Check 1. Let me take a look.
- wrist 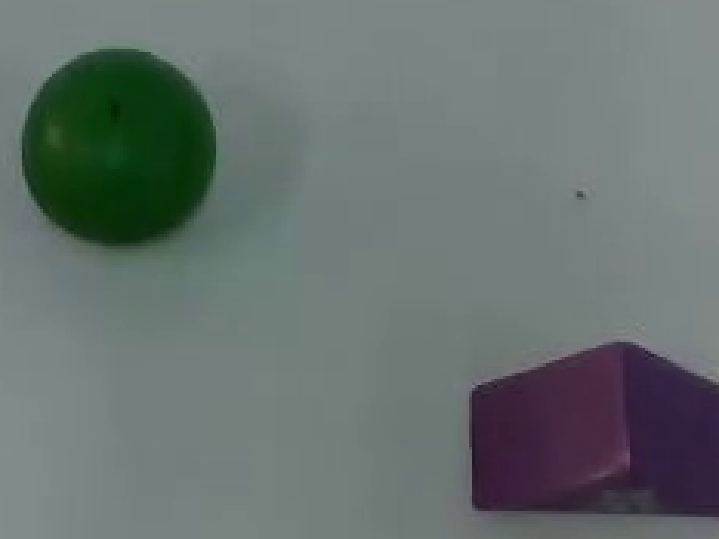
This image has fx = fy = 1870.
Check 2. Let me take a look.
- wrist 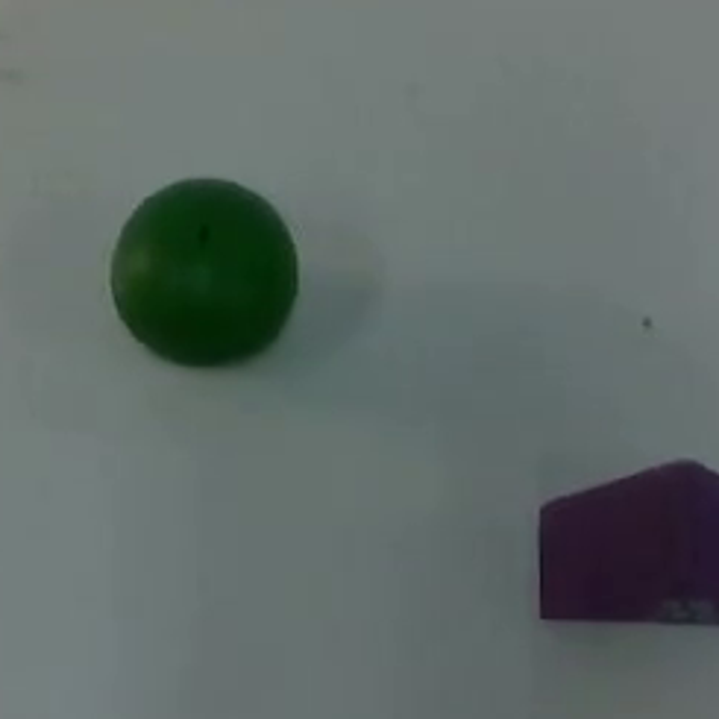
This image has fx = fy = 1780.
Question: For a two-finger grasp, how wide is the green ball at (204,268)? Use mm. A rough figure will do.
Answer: 44

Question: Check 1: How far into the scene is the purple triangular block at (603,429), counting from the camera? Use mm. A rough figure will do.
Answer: 389

